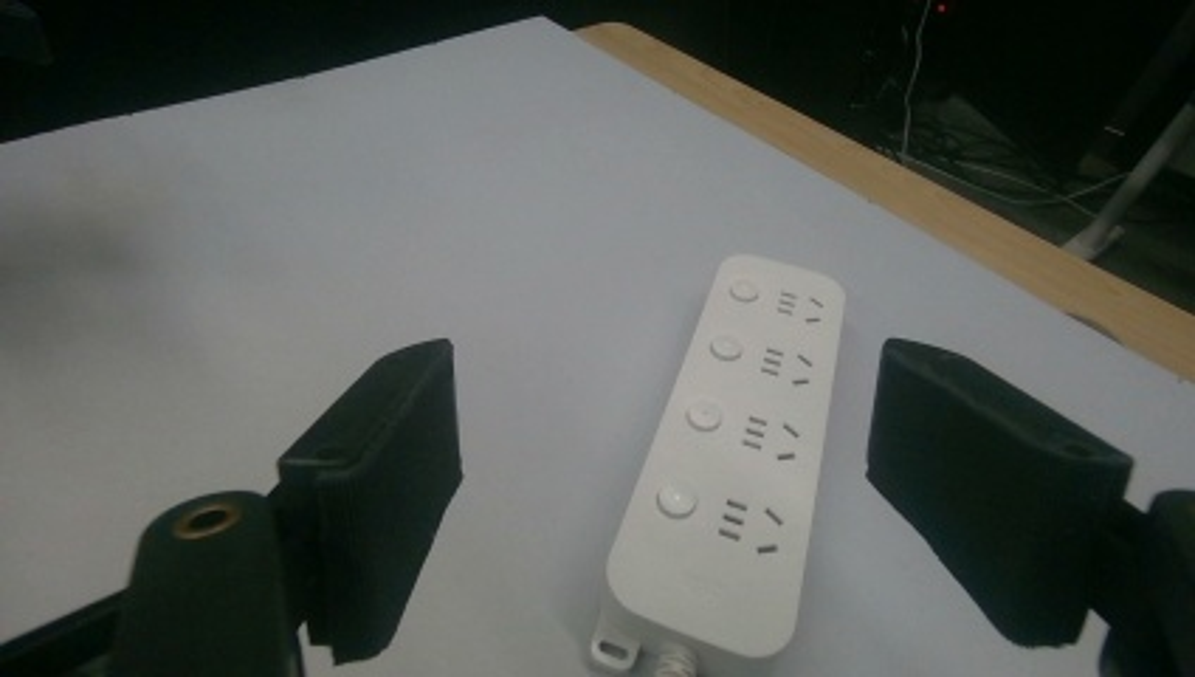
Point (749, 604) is 32 mm above the table.
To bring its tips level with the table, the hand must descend 157 mm.
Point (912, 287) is 0 mm above the table.
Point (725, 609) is 31 mm above the table.
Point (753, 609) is 31 mm above the table.
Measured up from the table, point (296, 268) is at 0 mm.
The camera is 243 mm above the table.
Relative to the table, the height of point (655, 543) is 31 mm.
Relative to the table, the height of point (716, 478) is 32 mm.
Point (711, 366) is 31 mm above the table.
